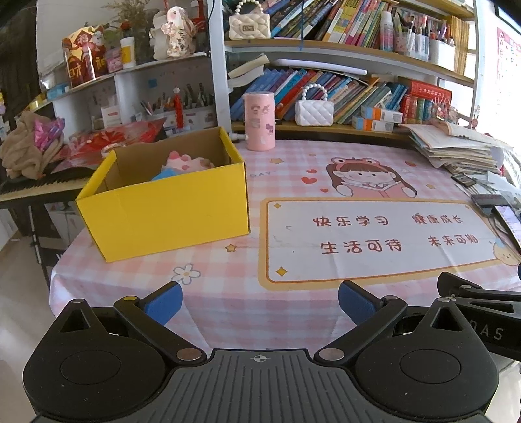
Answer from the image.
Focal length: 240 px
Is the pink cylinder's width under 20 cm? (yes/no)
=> yes
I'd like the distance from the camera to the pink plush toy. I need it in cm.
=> 44.9
